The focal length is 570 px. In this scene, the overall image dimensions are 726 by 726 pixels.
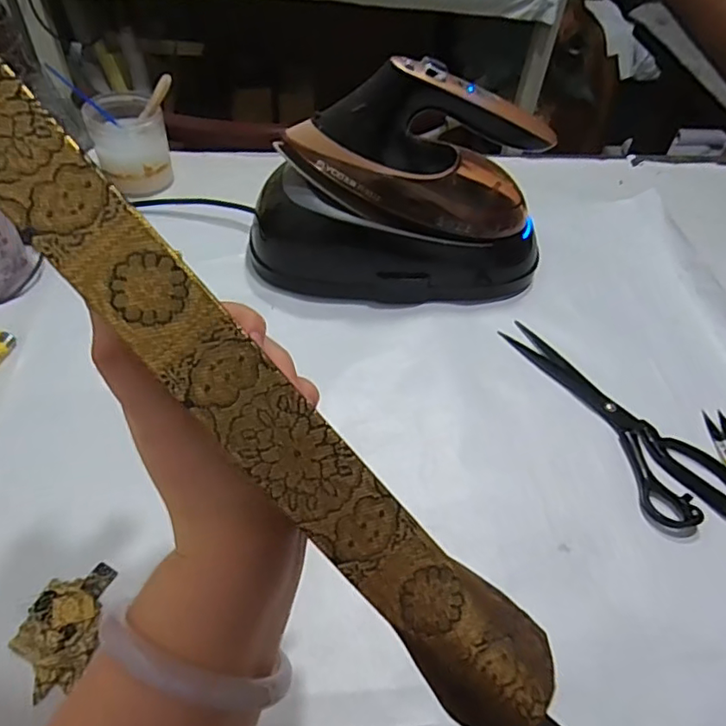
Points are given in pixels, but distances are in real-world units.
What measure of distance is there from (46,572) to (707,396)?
0.574m

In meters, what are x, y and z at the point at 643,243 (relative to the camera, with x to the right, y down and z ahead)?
(0.325, -0.139, 0.654)

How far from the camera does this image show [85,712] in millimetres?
215

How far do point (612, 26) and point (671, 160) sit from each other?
1.392 meters

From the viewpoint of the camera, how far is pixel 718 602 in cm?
40.3

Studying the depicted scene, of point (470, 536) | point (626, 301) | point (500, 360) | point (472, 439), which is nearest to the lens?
point (470, 536)

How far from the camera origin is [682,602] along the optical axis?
0.404 metres

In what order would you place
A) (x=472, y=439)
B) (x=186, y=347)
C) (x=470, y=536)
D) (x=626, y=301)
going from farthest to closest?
(x=626, y=301), (x=472, y=439), (x=470, y=536), (x=186, y=347)

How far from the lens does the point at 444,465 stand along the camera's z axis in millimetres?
462

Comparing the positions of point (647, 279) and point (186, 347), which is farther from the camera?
point (647, 279)

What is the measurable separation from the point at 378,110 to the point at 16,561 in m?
0.455

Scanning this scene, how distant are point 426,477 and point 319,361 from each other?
14.5 centimetres

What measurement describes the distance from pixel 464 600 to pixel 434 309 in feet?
1.514

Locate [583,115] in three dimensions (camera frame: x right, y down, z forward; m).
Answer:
(0.710, -0.795, 1.815)

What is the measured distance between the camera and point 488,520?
1.435 feet

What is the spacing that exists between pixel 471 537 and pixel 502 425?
0.106m

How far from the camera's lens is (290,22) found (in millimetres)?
1775

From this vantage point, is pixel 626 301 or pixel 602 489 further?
pixel 626 301

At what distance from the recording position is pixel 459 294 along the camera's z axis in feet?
1.973

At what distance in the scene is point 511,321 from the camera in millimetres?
578

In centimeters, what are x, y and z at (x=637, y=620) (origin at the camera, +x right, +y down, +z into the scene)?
(19.3, 18.1, 39.4)

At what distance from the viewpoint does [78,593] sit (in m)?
0.380

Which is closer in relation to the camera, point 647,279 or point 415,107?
point 415,107
